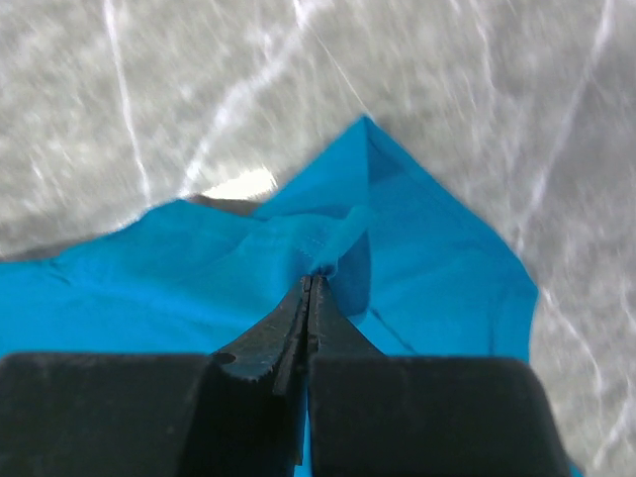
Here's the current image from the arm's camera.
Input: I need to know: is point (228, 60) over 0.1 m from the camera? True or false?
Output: True.
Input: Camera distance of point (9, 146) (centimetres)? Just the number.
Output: 27.2
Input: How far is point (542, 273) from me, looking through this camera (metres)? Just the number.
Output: 0.246
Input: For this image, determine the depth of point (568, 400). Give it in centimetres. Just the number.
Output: 26.0
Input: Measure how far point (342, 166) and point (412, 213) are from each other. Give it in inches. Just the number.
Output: 2.1
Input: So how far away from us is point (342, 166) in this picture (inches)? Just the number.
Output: 9.4
